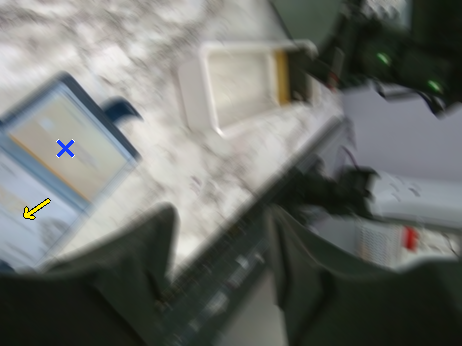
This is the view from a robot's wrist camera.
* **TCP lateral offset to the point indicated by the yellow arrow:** 162 mm left.
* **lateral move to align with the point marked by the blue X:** 139 mm left.
